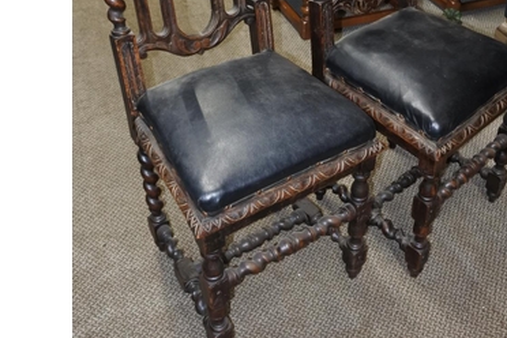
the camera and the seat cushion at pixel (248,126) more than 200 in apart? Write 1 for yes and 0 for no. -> 0
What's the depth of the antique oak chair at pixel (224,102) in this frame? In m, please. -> It's roughly 1.923 m from the lens.
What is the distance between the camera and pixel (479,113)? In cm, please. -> Around 202.9 cm.
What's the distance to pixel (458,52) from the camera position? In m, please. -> Estimated at 2.081 m.
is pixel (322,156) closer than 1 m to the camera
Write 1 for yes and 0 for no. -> 0
